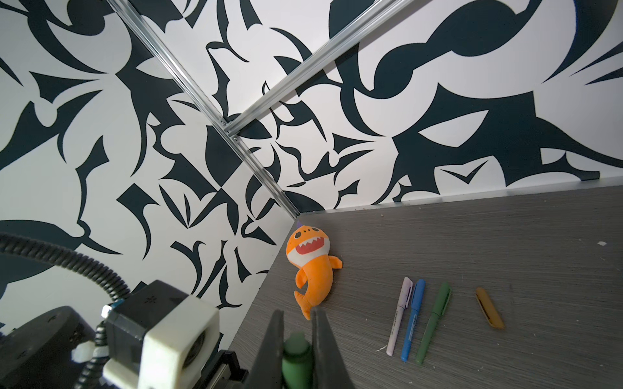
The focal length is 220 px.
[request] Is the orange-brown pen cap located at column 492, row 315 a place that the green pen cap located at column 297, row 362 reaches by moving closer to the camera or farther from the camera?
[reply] farther
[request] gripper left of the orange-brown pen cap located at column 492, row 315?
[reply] yes
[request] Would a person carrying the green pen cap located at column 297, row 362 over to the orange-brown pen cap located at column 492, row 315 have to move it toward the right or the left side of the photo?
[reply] right
